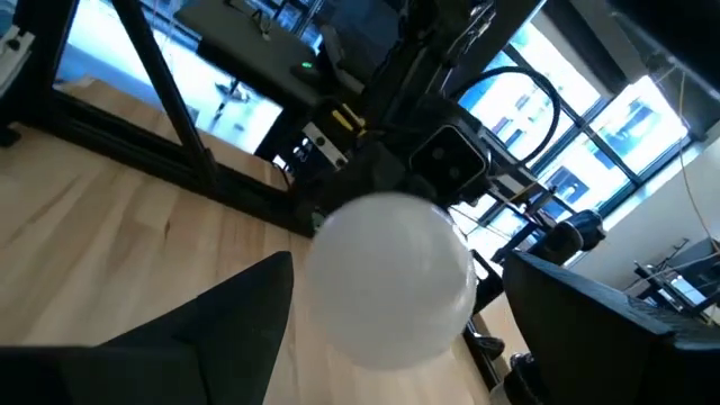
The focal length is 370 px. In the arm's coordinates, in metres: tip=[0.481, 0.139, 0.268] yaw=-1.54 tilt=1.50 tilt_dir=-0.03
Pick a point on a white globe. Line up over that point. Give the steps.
White globe: at (392, 276)
Going straight down, the gripper lands at: (401, 266)
Offset right in the image ≈ -0.002 m
Offset up in the image ≈ -0.004 m
Image right, in the arm's axes = (cos(yaw), sin(yaw)) = (cos(-1.54), sin(-1.54)) = (0.031, -1.000)
Image up, in the arm's axes = (-sin(yaw), cos(yaw)) = (1.000, 0.031)
Move = offset right × image right + offset up × image up = -0.002 × (0.031, -1.000) + (-0.004) × (1.000, 0.031) = (-0.004, 0.002) m
Target = tip + move = (0.481, 0.139) + (-0.004, 0.002) = (0.477, 0.141) m
Distance to move = √((-0.004)² + 0.002²) = 0.004 m
Lined up before the move (within 0.02 m)? 0.004 < 0.02, so yes
